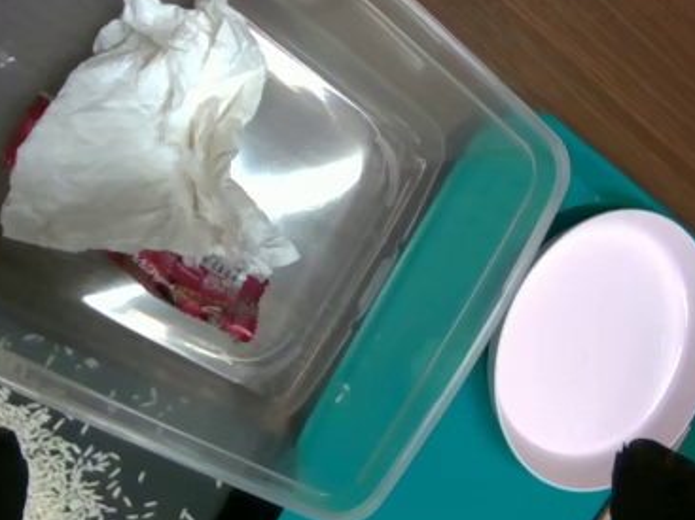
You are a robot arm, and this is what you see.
Between point (648, 405) and point (156, 360), the object deeper in the scene is point (648, 405).
The depth of point (650, 46) is 405 mm.
From the lens, point (59, 369) is about 288 mm away.
The distance from the camera to point (599, 42) is 389 mm.
The photo places point (582, 178) at a depth of 393 mm.
